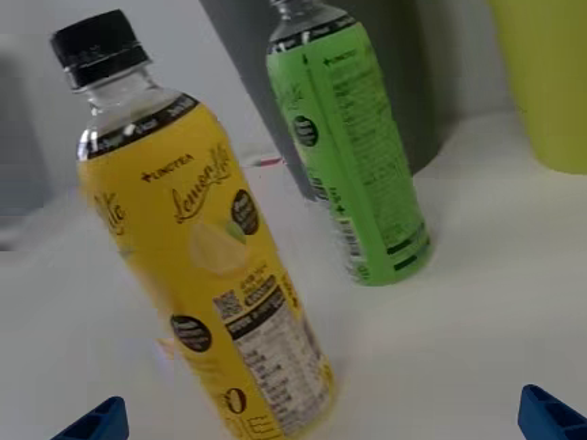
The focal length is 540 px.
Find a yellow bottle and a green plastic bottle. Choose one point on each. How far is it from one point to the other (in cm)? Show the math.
Yellow bottle: pixel (169, 186), depth ≈ 20.0 cm
Green plastic bottle: pixel (326, 78), depth ≈ 29.1 cm
Gap in the image plane ≈ 9.2 cm
Depth gap = 29.1 - 20.0 = 9.1 cm
Straight-line distance = sqrt(gap in the image plane^2 + depth gap^2) = sqrt(9.2^2 + 9.1^2) = 12.9 cm
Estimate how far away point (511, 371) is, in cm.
25.8
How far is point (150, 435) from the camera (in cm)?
31.1
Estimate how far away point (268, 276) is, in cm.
23.5
